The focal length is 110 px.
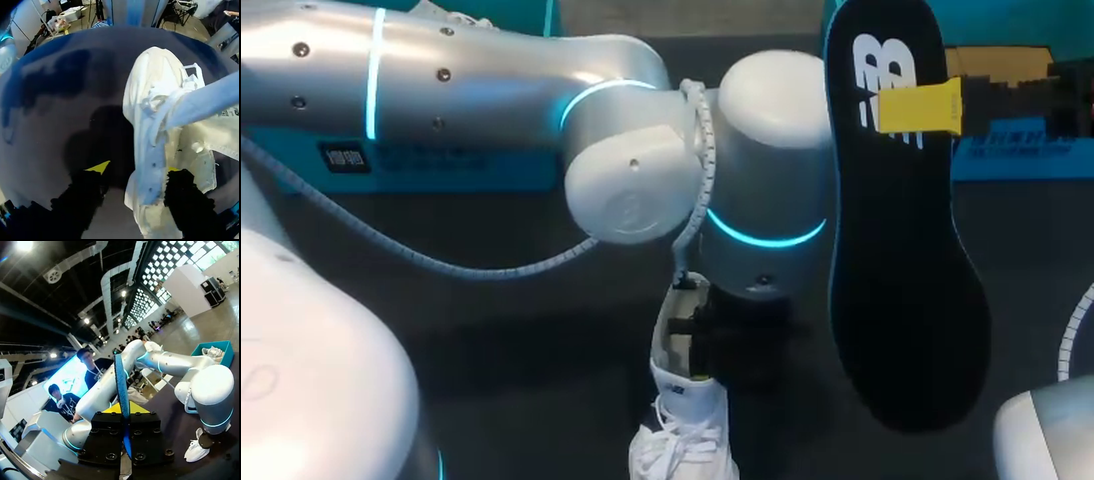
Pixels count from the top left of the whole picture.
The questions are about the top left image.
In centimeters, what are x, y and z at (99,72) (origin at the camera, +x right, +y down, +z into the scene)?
(-3.9, -8.6, 17.9)

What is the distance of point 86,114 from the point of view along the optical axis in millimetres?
174

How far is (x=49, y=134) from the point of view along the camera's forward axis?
177mm

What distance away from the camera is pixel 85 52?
18.5 cm

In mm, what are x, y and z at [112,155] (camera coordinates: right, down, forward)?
(-12, 58, 166)

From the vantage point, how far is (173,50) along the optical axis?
17.7 cm

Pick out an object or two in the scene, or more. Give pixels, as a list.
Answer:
- shoe [154, 84]

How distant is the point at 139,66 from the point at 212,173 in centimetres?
13.3

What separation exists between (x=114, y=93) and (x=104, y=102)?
0.022 m

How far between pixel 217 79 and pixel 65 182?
0.430m

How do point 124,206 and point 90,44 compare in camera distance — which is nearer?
point 124,206

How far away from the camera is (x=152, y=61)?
108 millimetres

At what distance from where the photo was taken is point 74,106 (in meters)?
0.177

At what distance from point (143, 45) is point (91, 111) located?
0.568 ft

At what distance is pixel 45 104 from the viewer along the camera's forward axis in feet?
0.599

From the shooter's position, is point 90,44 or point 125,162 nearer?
point 125,162

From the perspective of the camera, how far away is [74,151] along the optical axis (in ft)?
0.559
